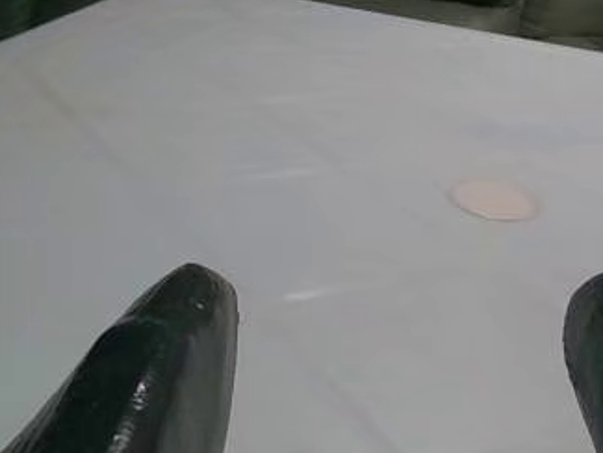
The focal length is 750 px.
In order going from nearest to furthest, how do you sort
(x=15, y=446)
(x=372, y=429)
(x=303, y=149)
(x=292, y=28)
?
(x=15, y=446) < (x=372, y=429) < (x=303, y=149) < (x=292, y=28)

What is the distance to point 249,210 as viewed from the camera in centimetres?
36.7

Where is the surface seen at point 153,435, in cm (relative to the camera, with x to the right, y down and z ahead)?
(-1.3, 1.8, 6.4)

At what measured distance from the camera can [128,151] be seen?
0.418 meters

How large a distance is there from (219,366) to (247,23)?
79.8cm

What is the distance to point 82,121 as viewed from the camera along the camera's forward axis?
17.75 inches

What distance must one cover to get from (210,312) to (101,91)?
1.440 feet

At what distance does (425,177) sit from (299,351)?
175mm

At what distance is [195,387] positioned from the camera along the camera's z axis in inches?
2.98

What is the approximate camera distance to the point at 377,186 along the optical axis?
40.1 centimetres

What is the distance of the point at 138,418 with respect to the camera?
0.212 feet

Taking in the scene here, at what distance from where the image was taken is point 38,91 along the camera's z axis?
48.9 cm

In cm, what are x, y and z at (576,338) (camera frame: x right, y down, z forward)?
(3.9, 1.6, 10.4)

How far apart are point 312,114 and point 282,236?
165 mm

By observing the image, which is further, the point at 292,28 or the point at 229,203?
the point at 292,28

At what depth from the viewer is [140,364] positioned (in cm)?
7.1

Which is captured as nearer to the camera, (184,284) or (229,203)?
(184,284)

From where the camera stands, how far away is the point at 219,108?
1.602 feet

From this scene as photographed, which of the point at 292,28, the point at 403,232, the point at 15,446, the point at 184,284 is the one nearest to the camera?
the point at 15,446

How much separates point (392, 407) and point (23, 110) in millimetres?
315

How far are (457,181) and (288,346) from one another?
0.597 ft

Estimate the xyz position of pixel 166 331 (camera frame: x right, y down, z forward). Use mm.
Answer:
(-14, 11, 76)

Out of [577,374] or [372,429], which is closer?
[577,374]
